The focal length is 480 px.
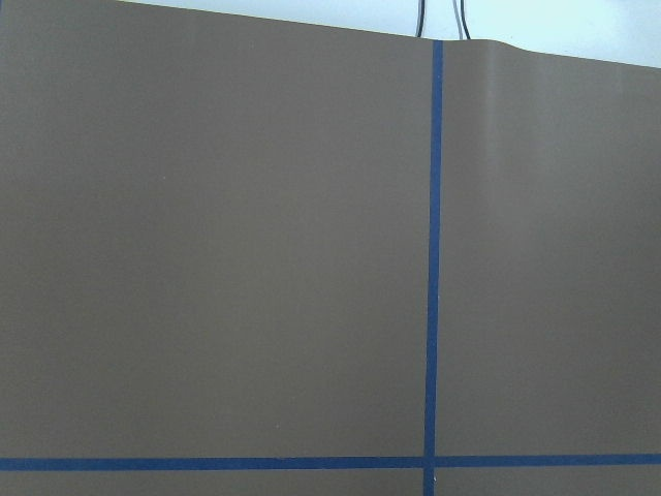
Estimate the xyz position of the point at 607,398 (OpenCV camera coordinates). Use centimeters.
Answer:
(27.0, 14.4, 46.5)

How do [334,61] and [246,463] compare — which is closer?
[246,463]

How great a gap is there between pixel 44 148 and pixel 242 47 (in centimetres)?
19.4

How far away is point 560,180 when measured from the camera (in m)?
0.475

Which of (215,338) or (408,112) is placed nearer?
(215,338)

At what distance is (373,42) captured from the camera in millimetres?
459

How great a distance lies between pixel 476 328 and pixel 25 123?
0.441m

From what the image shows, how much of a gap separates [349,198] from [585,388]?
0.292m

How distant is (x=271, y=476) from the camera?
0.416 meters

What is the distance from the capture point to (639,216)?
1.593 feet

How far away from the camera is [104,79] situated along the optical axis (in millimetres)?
421

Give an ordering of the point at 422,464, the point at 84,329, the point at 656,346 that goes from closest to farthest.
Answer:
the point at 84,329, the point at 422,464, the point at 656,346

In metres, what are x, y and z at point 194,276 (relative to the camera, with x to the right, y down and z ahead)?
(-0.119, 0.023, 0.419)

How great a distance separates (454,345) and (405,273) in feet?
0.269

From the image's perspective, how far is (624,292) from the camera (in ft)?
1.562

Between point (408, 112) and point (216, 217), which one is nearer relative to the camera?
point (216, 217)

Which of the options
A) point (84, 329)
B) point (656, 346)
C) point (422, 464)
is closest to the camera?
point (84, 329)

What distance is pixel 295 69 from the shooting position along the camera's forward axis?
0.446m

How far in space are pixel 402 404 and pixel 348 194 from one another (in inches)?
7.80

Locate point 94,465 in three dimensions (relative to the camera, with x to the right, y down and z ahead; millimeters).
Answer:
(-196, 179, 397)

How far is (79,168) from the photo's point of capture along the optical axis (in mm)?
412

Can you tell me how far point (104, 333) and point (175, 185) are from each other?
0.139 meters

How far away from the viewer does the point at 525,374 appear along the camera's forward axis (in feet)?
1.493
